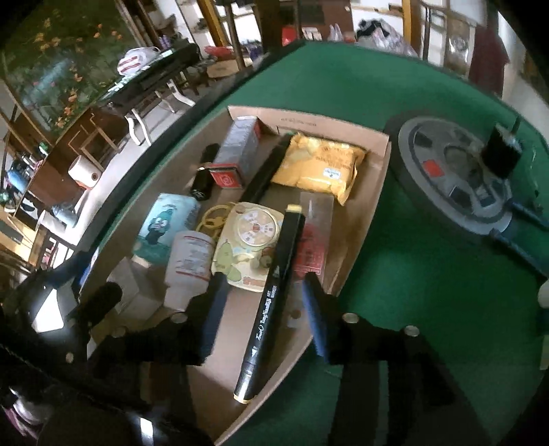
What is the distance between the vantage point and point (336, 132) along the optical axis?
18.5 centimetres

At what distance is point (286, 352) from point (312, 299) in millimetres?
61

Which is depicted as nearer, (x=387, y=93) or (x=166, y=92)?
(x=387, y=93)

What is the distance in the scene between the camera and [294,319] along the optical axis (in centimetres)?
13.8

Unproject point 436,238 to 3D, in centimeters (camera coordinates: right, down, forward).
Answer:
(15.1, 1.1, 14.1)

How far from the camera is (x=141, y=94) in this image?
3.492ft

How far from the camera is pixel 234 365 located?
5.19 inches

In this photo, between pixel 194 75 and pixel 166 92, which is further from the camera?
pixel 194 75

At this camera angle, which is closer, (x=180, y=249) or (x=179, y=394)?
(x=179, y=394)

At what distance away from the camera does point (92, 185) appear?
176.8cm

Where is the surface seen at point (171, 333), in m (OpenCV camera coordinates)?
(-0.035, 0.041, 0.067)

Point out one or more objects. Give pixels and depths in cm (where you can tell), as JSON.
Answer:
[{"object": "black marker", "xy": [271, 302], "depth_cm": 12.6}, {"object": "yellow packet", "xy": [319, 168], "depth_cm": 16.7}, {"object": "black cylinder", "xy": [501, 152]}, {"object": "cream cartoon case", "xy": [247, 244], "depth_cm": 14.8}, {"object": "shallow cardboard tray", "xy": [371, 192]}]

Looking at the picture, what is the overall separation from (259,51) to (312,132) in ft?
6.860

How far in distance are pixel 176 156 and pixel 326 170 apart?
16.4 cm

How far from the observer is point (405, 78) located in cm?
26.6

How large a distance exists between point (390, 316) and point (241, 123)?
0.241 meters

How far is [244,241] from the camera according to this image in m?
0.149

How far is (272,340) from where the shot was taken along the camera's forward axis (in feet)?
0.403
